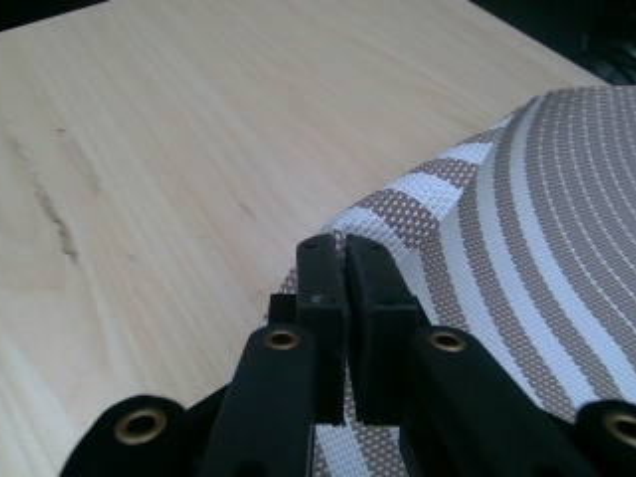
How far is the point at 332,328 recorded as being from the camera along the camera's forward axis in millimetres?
77

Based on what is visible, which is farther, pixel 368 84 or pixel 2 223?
pixel 368 84

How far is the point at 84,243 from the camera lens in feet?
0.65

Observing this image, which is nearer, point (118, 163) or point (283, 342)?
point (283, 342)

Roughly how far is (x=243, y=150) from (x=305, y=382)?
19.4 cm

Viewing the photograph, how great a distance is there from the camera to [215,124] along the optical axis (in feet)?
0.81

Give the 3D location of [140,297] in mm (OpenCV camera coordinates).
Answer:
(-78, 26, 185)

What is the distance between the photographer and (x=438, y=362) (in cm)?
6.6

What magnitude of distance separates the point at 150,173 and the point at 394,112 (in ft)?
0.48

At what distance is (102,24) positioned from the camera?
293 mm

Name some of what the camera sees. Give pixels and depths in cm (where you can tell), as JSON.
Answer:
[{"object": "striped mat", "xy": [569, 259]}, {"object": "counter", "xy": [94, 179], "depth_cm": 21.8}]

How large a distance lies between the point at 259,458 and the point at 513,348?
16.4 cm

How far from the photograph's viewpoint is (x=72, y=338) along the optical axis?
173 millimetres

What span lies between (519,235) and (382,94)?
11.9 centimetres

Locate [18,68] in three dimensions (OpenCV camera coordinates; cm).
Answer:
(-18.9, -10.8, 26.2)

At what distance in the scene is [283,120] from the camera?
0.25m

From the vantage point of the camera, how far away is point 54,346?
0.560 ft

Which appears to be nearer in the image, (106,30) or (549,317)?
(549,317)
